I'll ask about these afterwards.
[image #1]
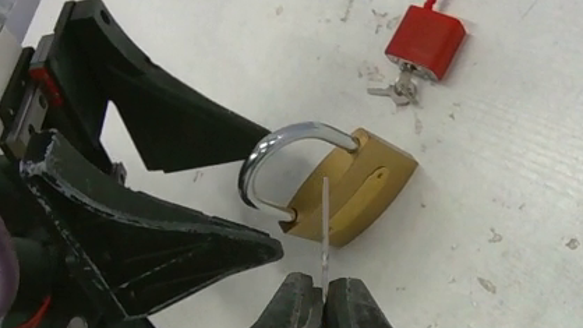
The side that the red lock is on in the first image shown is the right.
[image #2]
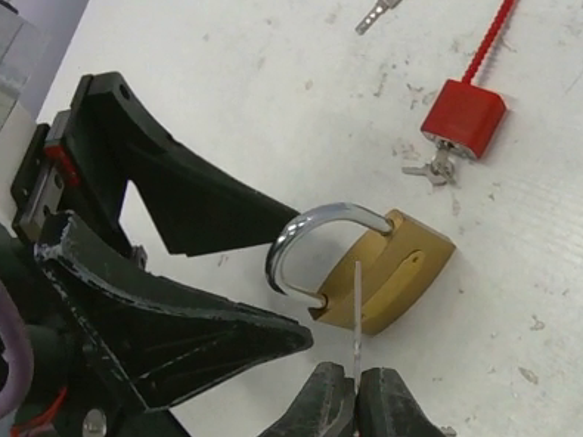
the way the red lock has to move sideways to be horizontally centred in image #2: left.
